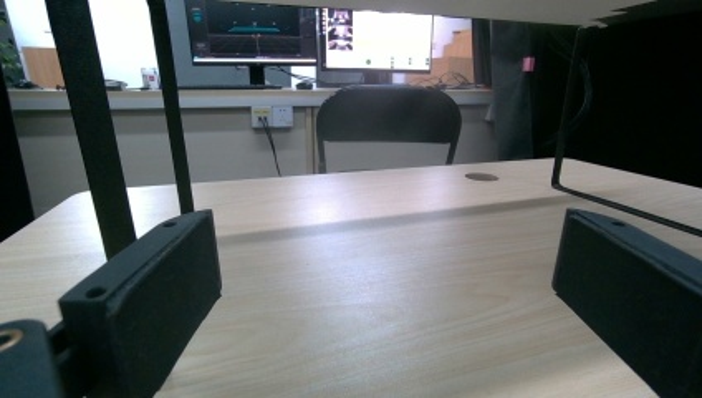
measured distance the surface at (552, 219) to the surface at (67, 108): 1.53 metres
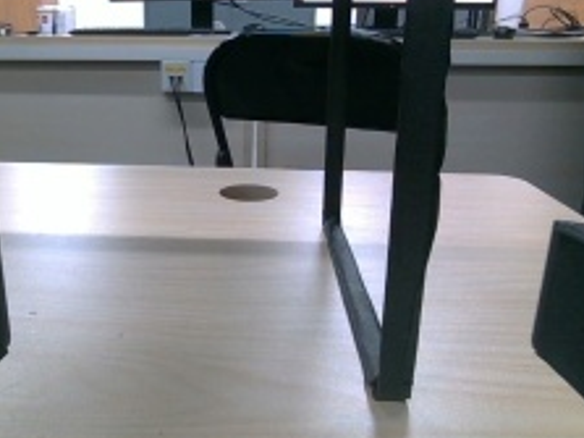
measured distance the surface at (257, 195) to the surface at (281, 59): 0.54 metres
